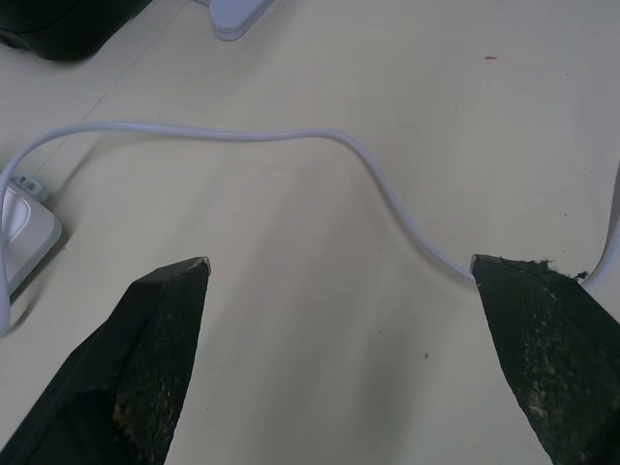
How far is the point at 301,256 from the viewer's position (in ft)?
0.67

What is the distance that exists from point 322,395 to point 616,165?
0.652 ft

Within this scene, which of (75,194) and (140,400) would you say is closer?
(140,400)

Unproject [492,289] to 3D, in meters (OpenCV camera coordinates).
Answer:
(0.044, 0.013, 0.092)

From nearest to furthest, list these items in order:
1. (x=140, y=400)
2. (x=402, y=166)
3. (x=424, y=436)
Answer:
1. (x=140, y=400)
2. (x=424, y=436)
3. (x=402, y=166)

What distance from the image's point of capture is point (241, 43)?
0.909 feet

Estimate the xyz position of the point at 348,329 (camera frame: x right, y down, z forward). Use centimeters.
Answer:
(1.9, 4.7, 18.6)

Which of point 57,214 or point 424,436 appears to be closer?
point 424,436

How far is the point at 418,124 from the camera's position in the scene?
226 mm

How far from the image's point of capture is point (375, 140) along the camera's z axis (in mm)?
226

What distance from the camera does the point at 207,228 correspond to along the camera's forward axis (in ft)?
0.72

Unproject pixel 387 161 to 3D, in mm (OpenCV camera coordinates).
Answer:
(45, -42, 220)

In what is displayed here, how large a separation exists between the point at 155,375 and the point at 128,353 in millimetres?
10

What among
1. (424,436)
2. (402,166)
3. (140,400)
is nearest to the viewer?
(140,400)

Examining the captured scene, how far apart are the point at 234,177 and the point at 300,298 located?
0.280 ft

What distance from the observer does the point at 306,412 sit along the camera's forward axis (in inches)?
6.74

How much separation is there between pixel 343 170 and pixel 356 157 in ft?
0.04

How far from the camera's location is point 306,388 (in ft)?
0.58

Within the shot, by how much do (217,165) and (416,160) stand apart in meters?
0.12

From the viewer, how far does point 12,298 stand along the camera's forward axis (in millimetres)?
221

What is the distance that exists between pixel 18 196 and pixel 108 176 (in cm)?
5.0

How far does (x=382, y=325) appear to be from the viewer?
185 mm

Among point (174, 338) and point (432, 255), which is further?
point (432, 255)
